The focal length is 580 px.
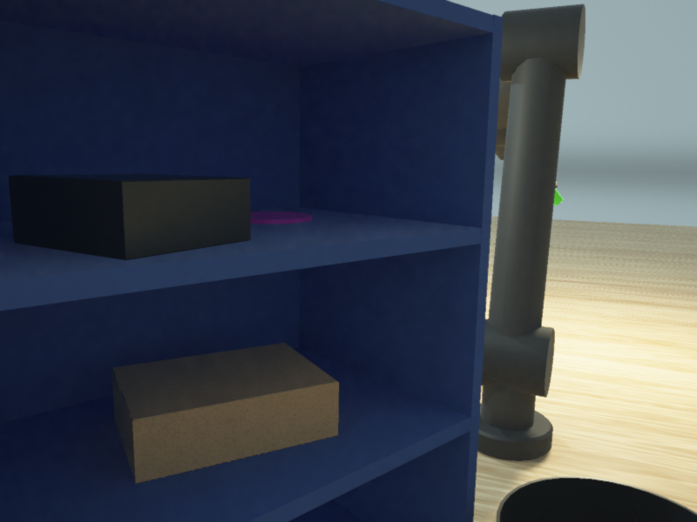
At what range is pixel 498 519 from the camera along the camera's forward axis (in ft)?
1.68

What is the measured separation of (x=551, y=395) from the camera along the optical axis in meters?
1.08

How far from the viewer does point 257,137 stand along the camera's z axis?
65.0 centimetres

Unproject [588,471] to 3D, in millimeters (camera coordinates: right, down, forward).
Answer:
(340, 299, 815)

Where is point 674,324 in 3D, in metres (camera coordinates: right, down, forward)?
(0.903, 0.175, 1.592)

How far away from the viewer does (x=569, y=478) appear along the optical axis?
0.58m

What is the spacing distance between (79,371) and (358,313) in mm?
288

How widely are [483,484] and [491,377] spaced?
0.15 metres

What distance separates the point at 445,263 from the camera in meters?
0.55

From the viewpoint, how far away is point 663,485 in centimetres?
78.3

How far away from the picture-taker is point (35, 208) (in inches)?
14.00

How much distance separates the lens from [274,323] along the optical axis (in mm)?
703

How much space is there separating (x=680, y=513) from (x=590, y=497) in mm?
80

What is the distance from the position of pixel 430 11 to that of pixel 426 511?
47.8 cm

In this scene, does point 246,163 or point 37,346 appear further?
point 246,163

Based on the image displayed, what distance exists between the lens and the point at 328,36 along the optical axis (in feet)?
1.67

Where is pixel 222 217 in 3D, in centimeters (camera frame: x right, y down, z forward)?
(-8.3, -2.9, 38.0)

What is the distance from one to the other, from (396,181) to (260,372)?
0.758 ft

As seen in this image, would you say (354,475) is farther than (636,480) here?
No

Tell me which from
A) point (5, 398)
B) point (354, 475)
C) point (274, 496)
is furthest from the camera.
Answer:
point (5, 398)

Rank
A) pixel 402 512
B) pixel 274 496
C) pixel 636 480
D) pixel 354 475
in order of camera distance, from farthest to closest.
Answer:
pixel 636 480 → pixel 402 512 → pixel 354 475 → pixel 274 496

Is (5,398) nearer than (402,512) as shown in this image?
Yes

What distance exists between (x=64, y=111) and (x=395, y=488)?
50.2cm
